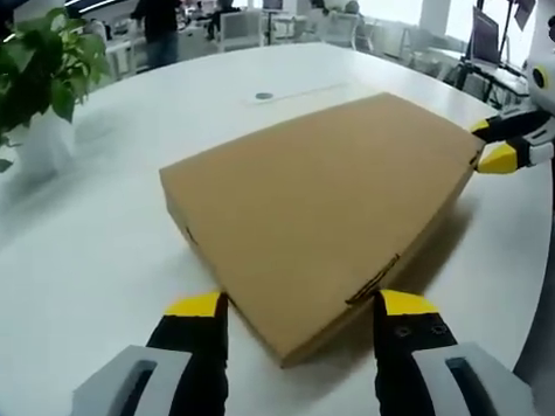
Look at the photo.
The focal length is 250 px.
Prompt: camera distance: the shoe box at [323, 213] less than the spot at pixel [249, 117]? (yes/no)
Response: yes

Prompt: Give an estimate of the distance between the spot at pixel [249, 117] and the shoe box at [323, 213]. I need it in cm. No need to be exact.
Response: Looks like 34 cm.

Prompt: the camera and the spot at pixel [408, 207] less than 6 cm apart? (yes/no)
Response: no

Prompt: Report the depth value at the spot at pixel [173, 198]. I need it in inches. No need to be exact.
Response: Around 6 in.

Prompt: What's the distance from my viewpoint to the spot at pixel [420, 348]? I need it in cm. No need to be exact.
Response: That's 6 cm.

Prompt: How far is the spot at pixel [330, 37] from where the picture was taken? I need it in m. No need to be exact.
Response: It's about 2.44 m away.

